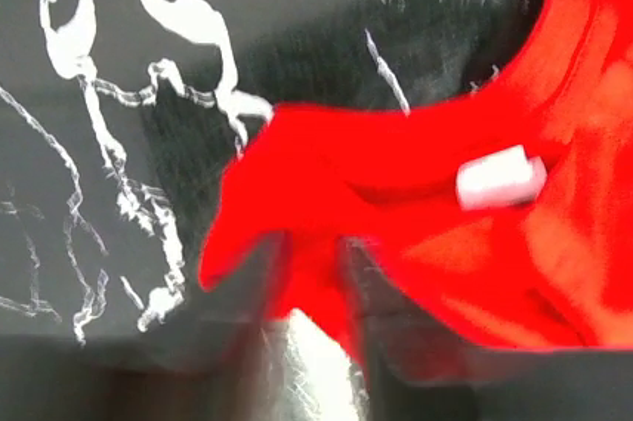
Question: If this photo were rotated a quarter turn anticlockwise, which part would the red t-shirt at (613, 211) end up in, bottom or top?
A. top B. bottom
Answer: A.

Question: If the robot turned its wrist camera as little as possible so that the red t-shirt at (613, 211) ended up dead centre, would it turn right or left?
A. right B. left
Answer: A.

